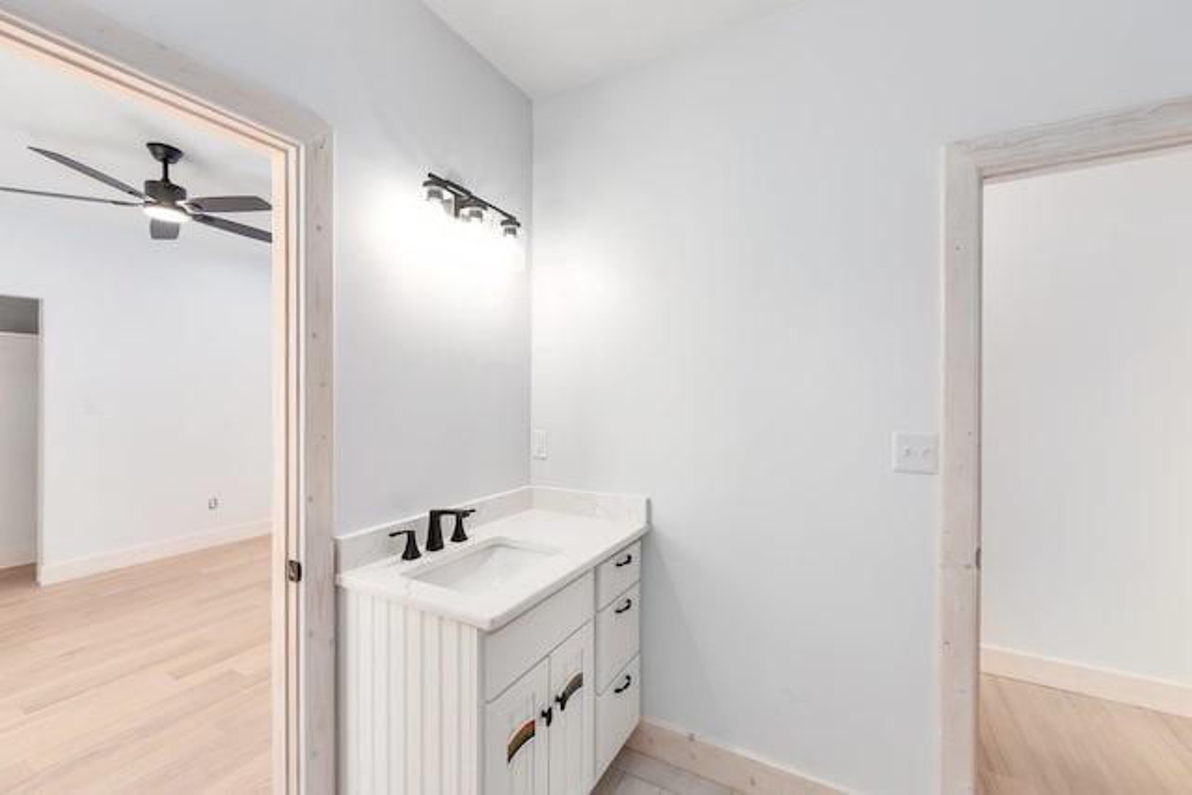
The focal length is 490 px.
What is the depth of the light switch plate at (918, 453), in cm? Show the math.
Opposite edges: (892, 453), (938, 453)
Physical span ≈ 14.1 cm
Apparent span = 938 - 892 = 46 px
Depth = focal length × physical span / apparent span = 490 × 14.1 / 46 = 150.2 cm
